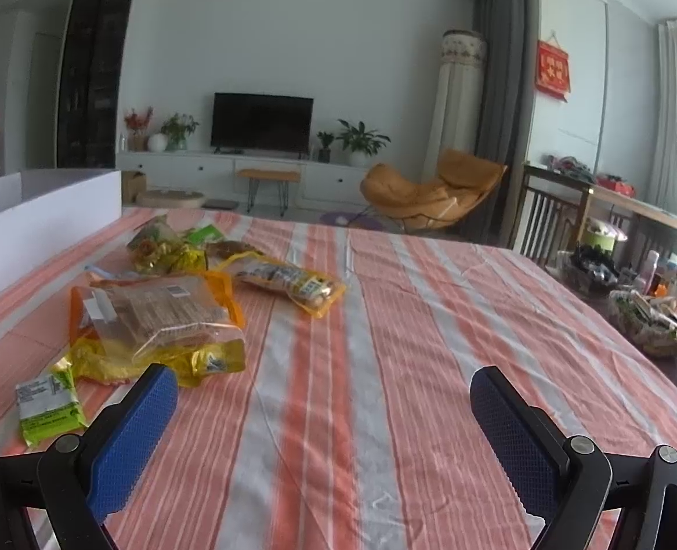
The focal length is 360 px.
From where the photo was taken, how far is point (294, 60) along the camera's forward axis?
270.4 centimetres

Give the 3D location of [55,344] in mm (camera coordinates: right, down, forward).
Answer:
(-272, 70, 263)

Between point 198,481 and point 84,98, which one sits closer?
point 198,481

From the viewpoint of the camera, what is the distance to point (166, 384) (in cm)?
9.6

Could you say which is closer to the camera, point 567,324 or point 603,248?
point 567,324

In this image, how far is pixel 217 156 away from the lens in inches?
109.69

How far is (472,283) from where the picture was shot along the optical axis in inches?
21.72

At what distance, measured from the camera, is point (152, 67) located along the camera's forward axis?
261.3 centimetres

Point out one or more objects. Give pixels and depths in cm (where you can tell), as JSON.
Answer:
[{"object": "small packet", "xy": [50, 404], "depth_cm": 17.9}, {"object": "box", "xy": [7, 224]}]

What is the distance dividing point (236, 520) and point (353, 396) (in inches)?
5.70

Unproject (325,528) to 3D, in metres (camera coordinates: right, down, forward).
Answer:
(-0.006, 0.147, 0.170)

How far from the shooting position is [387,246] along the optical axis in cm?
67.4

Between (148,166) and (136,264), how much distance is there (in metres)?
2.971

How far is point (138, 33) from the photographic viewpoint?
2.452 meters

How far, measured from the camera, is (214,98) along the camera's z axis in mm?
2743

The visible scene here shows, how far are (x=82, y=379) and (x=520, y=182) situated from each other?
103.52 inches

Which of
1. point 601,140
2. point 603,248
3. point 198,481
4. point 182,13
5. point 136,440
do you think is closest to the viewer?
point 136,440

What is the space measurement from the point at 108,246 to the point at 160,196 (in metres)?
2.486
